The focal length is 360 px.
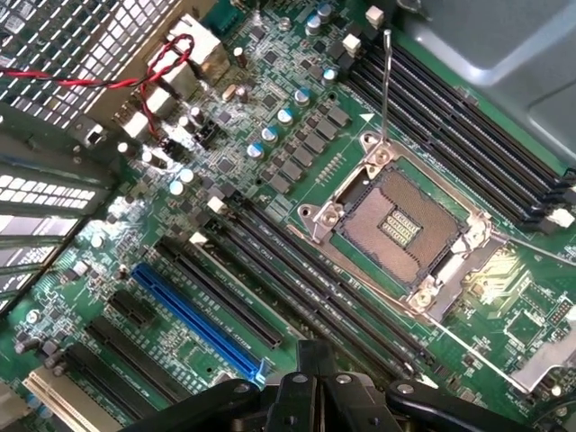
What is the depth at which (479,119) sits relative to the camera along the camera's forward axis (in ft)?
0.658

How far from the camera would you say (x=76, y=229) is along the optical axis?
0.207 m

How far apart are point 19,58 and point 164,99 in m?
0.074

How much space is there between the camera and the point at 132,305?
0.198m

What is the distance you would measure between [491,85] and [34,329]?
0.300m

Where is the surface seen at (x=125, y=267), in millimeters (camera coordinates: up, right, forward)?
(-28, -96, 209)

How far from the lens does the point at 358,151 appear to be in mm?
207

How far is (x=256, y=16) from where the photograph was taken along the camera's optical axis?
0.211m

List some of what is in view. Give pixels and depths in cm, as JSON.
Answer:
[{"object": "open CPU socket", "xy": [409, 229], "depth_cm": 20.5}]

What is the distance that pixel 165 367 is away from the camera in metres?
0.205

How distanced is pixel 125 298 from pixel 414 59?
8.44 inches

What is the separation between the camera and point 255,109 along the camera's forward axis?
210 millimetres

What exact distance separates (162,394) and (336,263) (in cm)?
12.5

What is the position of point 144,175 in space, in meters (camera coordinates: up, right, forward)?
(0.026, -0.085, 0.210)

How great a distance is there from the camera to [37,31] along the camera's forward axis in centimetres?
12.7
